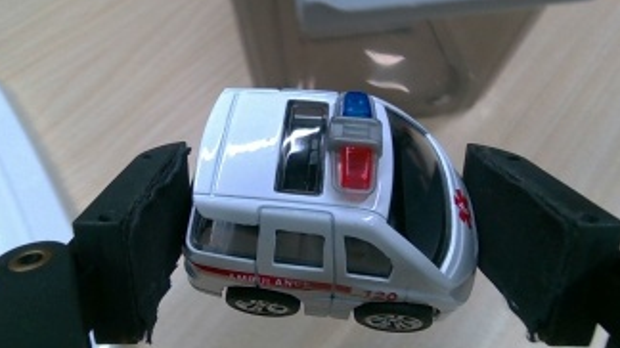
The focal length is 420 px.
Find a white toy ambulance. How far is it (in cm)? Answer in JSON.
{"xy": [332, 232], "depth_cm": 7.7}
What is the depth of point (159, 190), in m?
0.079
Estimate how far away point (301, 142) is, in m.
0.085
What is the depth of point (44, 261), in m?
0.065
